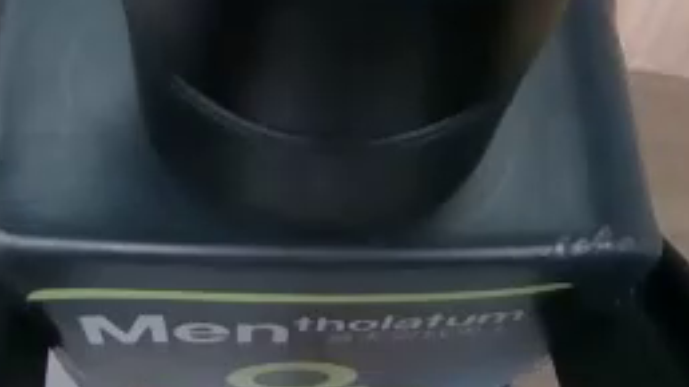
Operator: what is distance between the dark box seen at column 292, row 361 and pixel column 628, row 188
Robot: About 43 millimetres
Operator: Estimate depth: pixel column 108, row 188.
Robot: About 78 millimetres
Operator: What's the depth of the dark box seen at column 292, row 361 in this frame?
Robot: About 105 millimetres
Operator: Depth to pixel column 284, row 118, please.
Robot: About 61 millimetres
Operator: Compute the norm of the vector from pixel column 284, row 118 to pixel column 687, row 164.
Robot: About 461 millimetres
